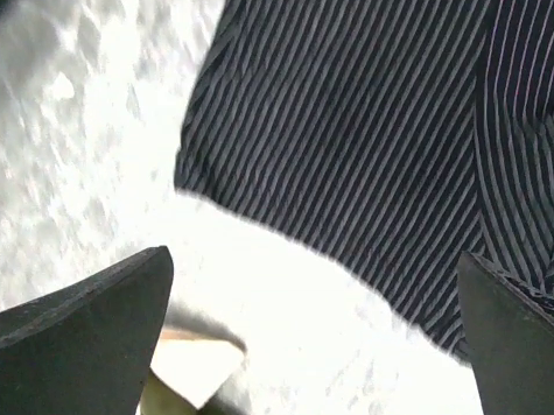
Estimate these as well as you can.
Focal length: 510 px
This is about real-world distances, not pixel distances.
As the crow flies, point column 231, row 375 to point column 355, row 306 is 0.086m.
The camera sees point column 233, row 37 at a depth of 0.248m.
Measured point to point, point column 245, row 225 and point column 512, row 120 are 0.143m apart.
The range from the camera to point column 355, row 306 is 0.263m.
